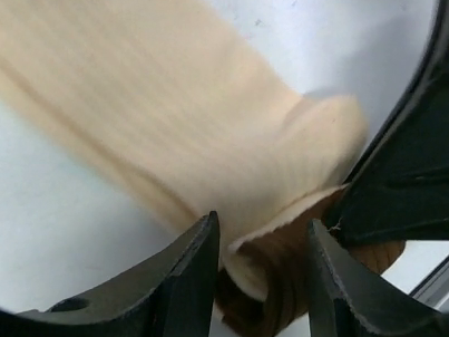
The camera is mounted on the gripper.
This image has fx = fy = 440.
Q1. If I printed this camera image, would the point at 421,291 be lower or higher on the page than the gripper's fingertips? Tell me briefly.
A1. The point at 421,291 is lower in the camera image.

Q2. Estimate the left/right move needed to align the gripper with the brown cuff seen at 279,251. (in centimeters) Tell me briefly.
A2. About 0.6 cm to the right.

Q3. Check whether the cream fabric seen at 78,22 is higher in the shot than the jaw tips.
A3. Yes.

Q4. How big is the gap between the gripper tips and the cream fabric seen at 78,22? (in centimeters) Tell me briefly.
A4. Distance is 9.9 cm.

